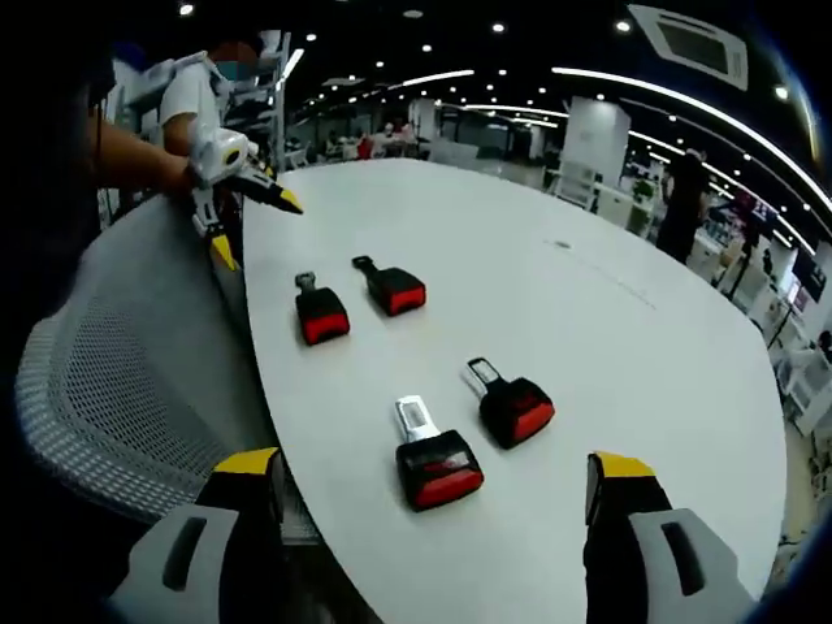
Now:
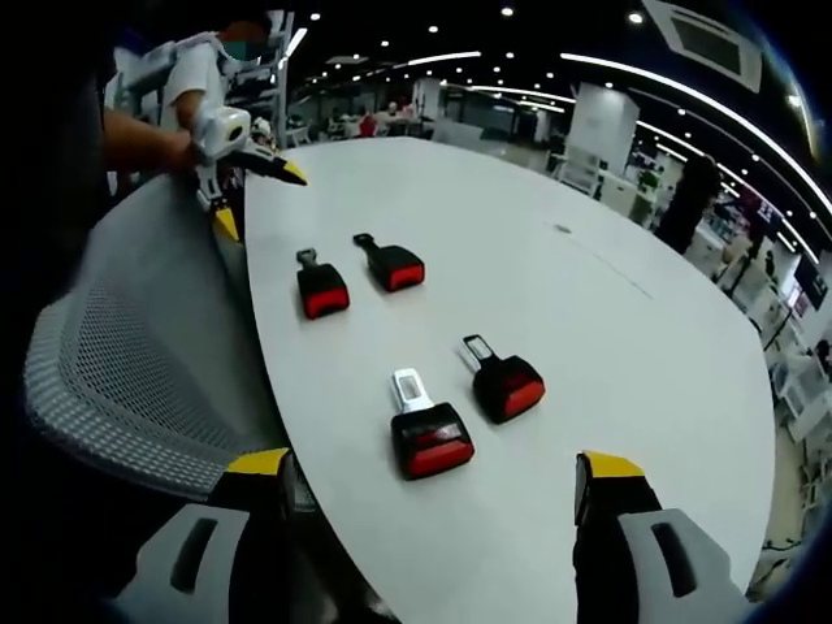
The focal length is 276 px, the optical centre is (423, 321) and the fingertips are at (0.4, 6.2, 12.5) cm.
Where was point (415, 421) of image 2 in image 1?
[422, 450]
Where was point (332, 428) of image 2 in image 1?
[335, 459]
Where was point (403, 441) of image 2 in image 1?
[409, 471]
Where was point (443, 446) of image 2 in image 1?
[452, 476]
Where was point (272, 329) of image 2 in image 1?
[271, 356]
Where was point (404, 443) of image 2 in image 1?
[411, 474]
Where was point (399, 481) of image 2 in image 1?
[407, 513]
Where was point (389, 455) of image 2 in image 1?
[395, 487]
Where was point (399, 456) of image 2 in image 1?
[406, 488]
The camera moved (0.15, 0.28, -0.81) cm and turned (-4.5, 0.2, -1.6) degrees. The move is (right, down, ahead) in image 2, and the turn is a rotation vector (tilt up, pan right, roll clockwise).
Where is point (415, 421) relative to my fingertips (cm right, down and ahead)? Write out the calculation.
Match in image 1: (422, 450)
Lens distortion: small
Without the rotation = (422, 450) rotated by (4.5, -0.2, 1.6) degrees = (418, 424)
Shift in x = 418 - 415 = 3 px, too small to triangulate
Depth by eye: about 19.0 cm
Right of the camera: about -0.5 cm
Down from the camera: about 7.2 cm
Offset = (right, down, depth) - fingertips = (-0.5, 7.2, 19.0) - (0.4, 6.2, 12.5) = (-0.9, 1.0, 6.5) cm
Between the fingers? no
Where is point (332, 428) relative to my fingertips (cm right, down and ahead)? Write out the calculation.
Match in image 1: (335, 459)
Lens distortion: too large to triangulate
Depth by eye: about 19.9 cm
Right of the camera: about -7.2 cm
Down from the camera: about 8.5 cm
Offset = (right, down, depth) - fingertips = (-7.2, 8.5, 19.9) - (0.4, 6.2, 12.5) = (-7.6, 2.3, 7.4) cm
Between the fingers? no
